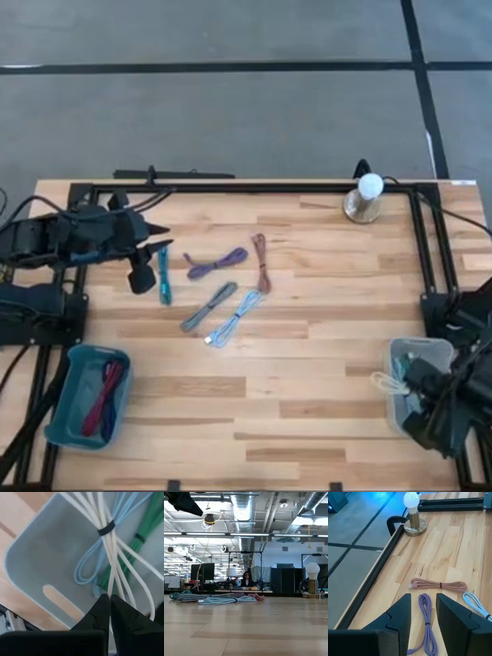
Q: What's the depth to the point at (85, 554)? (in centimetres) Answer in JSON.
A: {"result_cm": 18.7}
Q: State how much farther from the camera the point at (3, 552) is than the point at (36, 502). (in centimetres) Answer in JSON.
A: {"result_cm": 3.3}
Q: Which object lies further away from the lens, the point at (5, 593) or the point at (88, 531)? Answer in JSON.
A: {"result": "point at (5, 593)"}
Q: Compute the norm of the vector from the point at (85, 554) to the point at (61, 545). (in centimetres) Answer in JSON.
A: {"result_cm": 3.2}
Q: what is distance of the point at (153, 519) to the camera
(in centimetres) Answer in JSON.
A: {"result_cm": 16.3}
